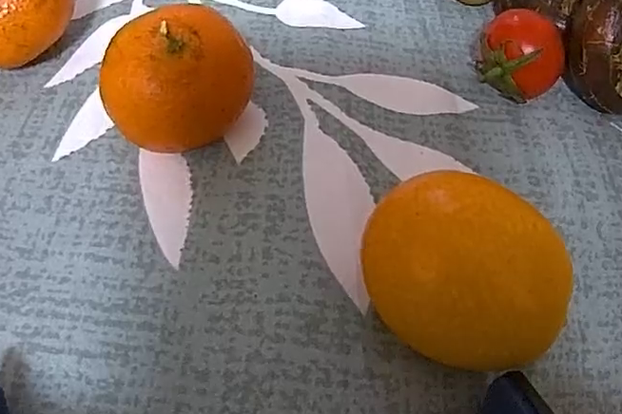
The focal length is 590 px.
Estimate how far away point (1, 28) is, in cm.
15.6
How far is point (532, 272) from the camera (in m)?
0.096
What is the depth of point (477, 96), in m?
0.161
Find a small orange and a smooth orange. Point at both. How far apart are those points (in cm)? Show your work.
Small orange: at (179, 73), depth ≈ 13.1 cm
Smooth orange: at (464, 270), depth ≈ 9.5 cm
Difference across the image ≈ 6.7 cm
Depth difference = 13.1 - 9.5 = 3.6 cm
Total distance = √(difference across the image² + depth difference²) = √(6.7² + 3.6²) = 7.6 cm
